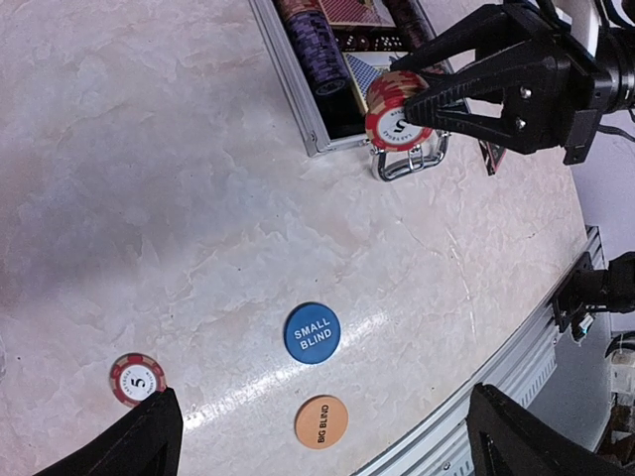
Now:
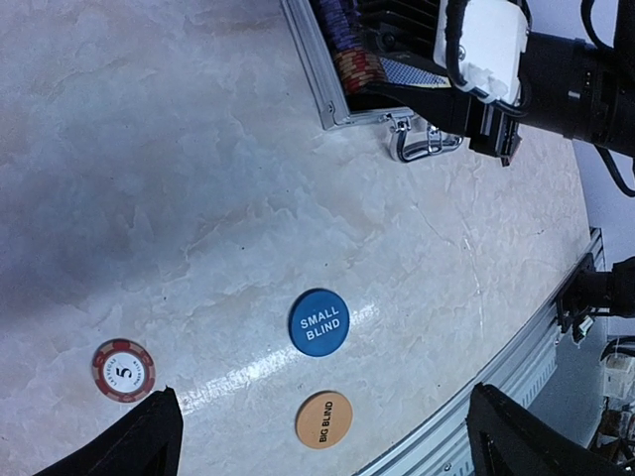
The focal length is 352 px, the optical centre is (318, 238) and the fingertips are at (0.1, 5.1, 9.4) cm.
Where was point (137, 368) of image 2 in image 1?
[150, 378]
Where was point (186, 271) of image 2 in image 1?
[189, 291]
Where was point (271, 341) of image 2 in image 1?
[268, 351]
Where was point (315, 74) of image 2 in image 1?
[297, 106]
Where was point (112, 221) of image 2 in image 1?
[122, 250]
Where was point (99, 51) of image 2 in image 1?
[101, 97]
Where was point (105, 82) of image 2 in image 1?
[108, 126]
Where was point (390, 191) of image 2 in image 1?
[374, 209]
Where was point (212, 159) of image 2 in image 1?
[208, 191]
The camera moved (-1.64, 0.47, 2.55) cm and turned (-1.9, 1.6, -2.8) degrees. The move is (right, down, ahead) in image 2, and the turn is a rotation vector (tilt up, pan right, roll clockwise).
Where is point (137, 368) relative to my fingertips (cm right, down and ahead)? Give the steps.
In image 1: (150, 378)
Lens distortion: too large to triangulate
Depth ~ 18.3 cm
Right of the camera ~ -10.9 cm
Down from the camera ~ 7.8 cm
Offset = (right, down, depth) - fingertips = (-10.9, 7.8, 18.3) - (0.1, 5.1, 9.4) = (-11.0, 2.7, 8.9) cm
If I closed now, would that point be between the fingertips? no
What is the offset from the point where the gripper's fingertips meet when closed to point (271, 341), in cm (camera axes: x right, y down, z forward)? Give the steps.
In image 1: (268, 351)
Lens distortion: small
Corrected for the turn = (268, 351) rotated by (1.9, -1.6, 2.8) degrees = (253, 336)
Shift in x = 253 - 271 = -18 px
Pixels from centre = 253 - 318 = -65 px
Depth = (focal length * move right - pixels from centre * move ahead) / shift = (352 * (-1.64) - (-65) * 2.55) / (-18) = (-577.28 - (-165.75)) / (-18) = -411.53 / (-18) = 22.9 cm
Right of the camera ~ -3.2 cm
Down from the camera ~ 6.9 cm
Offset = (right, down, depth) - fingertips = (-3.2, 6.9, 22.9) - (0.1, 5.1, 9.4) = (-3.3, 1.8, 13.5) cm
If I closed now, would that point be between the fingertips? no
